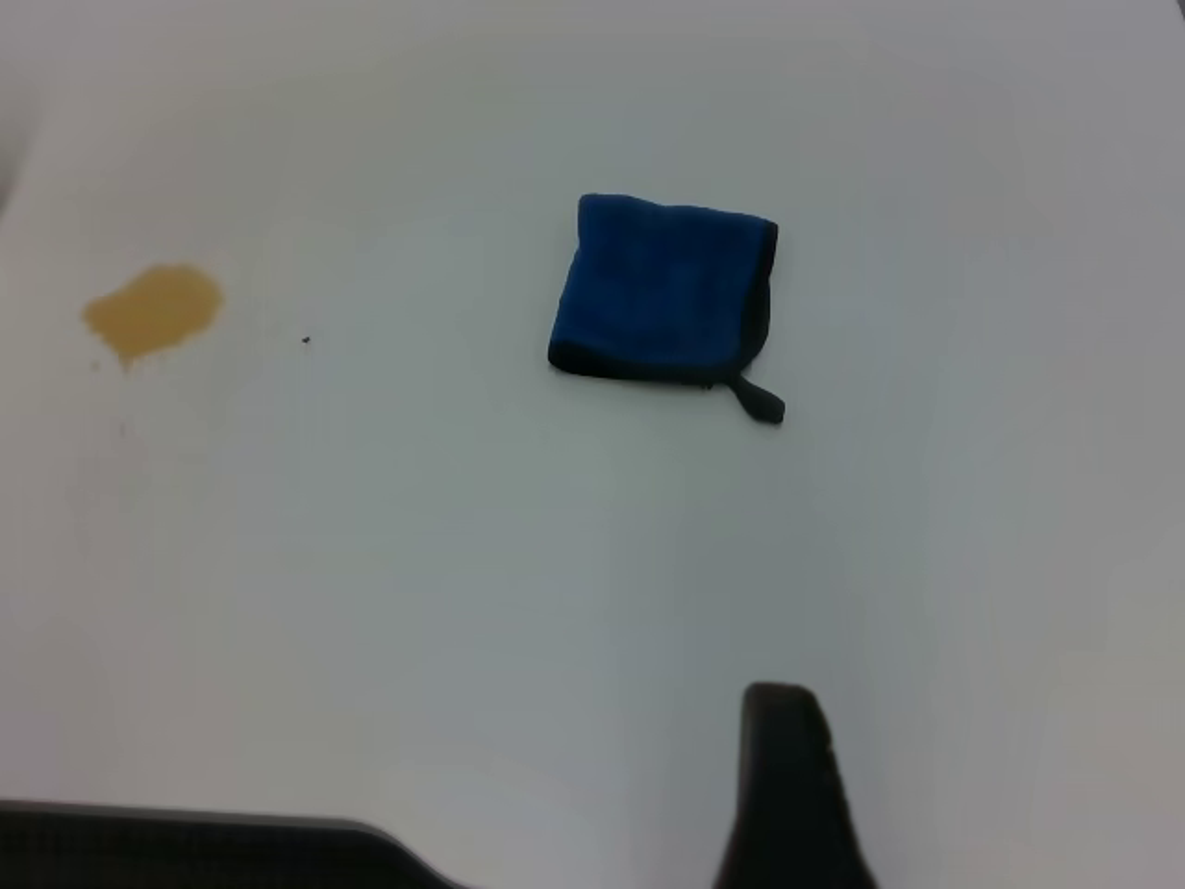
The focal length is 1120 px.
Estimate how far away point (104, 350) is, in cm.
59.0
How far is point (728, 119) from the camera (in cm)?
67.2
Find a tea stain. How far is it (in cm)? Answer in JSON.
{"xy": [154, 308], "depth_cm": 60.4}
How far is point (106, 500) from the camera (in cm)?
54.2
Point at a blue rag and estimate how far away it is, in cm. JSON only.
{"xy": [665, 289], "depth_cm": 59.0}
